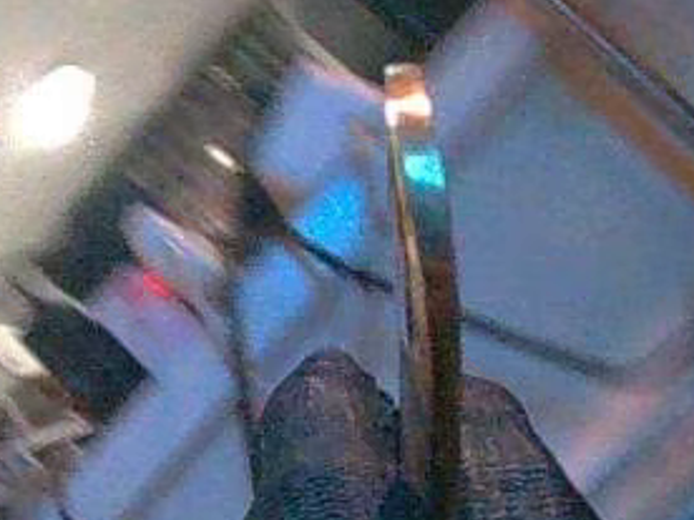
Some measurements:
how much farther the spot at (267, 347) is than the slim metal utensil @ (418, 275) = 45.9 cm.
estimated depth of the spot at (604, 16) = 56.0 cm.
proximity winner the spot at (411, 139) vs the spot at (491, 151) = The spot at (411, 139).
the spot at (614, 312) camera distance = 54.7 cm.
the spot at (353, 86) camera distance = 51.7 cm.
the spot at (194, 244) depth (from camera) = 55.2 cm.
